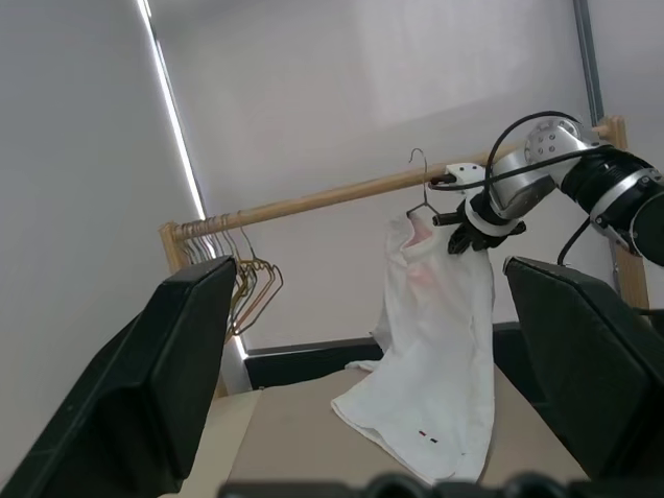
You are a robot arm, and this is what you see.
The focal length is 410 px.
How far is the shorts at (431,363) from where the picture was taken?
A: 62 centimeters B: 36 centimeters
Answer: A
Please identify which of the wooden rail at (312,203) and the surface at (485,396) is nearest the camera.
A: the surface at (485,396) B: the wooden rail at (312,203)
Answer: A
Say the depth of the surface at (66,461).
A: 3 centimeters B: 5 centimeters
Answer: B
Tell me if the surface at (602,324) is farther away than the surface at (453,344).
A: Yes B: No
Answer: B
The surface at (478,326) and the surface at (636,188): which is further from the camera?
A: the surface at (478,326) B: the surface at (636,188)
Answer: A
